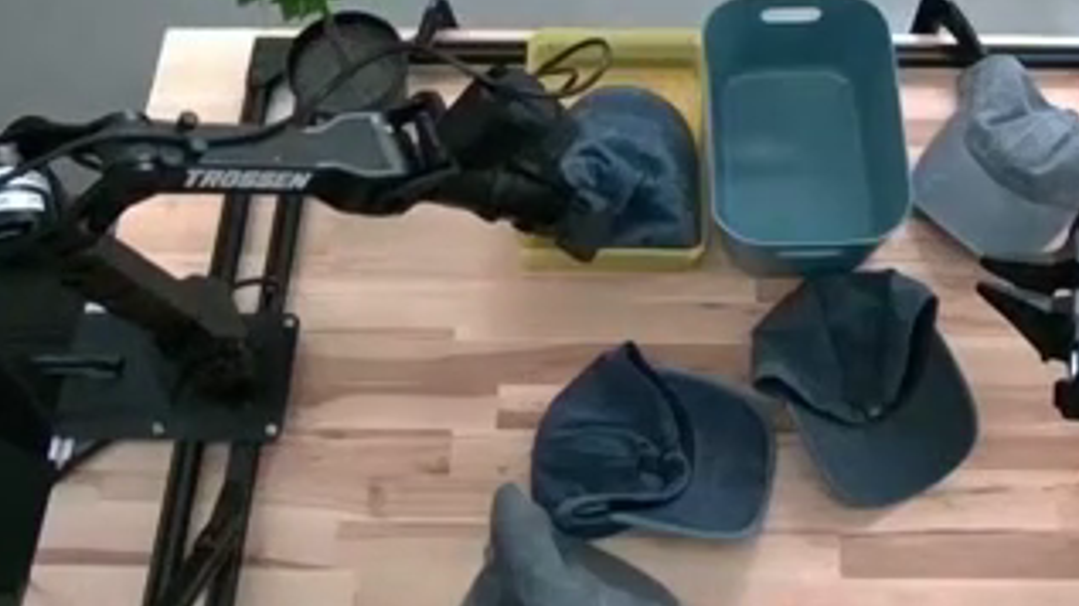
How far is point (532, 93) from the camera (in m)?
0.863
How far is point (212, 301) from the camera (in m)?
0.904
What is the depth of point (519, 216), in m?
0.939
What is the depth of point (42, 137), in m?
0.711
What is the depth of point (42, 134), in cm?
70.8
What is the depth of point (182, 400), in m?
0.945
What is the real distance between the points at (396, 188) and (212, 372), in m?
0.265
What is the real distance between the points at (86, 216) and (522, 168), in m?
0.341
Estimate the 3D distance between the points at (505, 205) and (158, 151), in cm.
29.0
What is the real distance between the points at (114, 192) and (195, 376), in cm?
27.5
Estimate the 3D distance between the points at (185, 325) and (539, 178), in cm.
31.1
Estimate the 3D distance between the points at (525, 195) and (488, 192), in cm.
3.7
